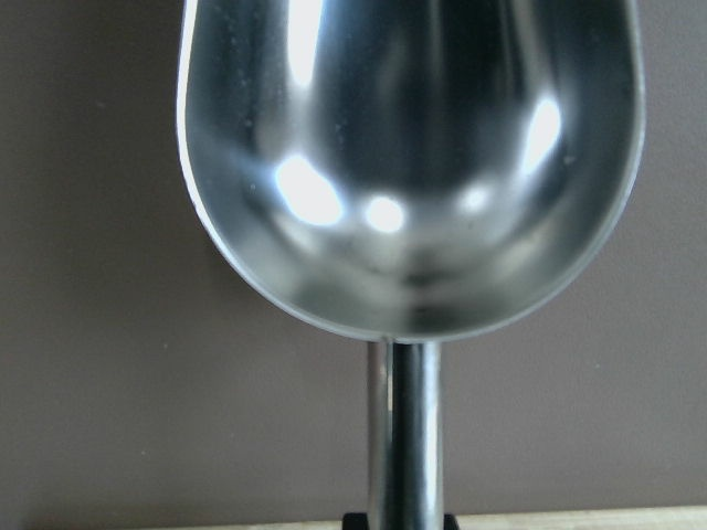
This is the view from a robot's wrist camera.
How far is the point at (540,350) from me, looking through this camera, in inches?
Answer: 7
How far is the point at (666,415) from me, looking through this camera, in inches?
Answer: 8
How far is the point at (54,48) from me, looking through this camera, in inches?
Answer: 6
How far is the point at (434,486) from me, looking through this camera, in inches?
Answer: 4
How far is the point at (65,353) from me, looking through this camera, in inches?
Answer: 7
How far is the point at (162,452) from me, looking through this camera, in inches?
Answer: 8
